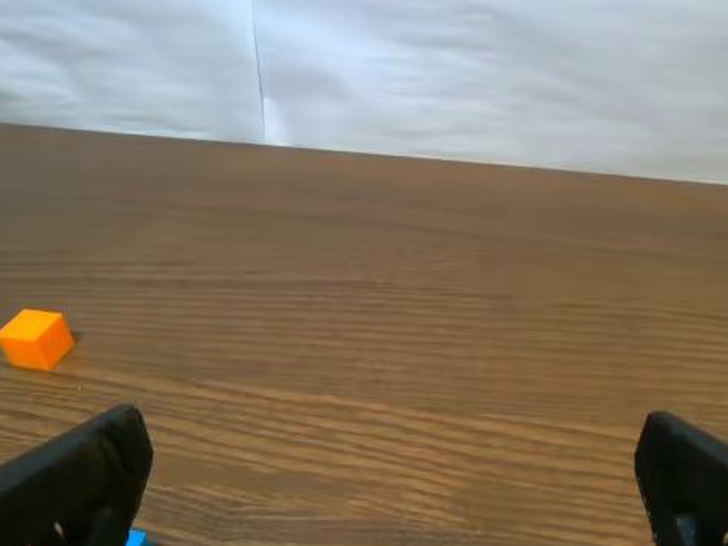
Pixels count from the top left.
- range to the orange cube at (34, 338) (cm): 31
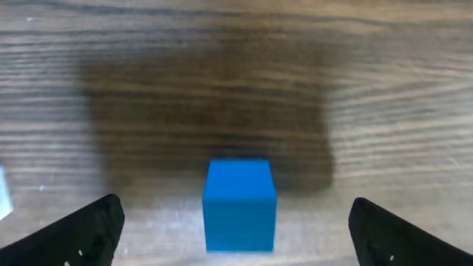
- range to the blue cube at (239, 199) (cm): 8
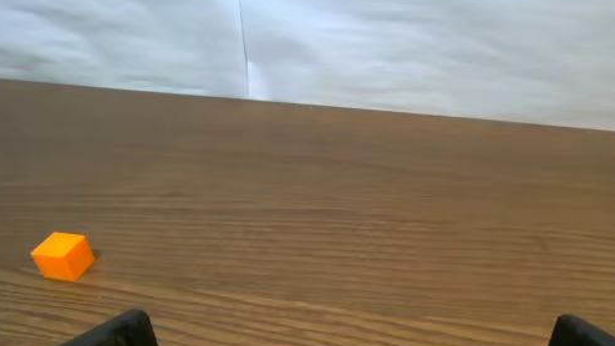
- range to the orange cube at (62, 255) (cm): 31
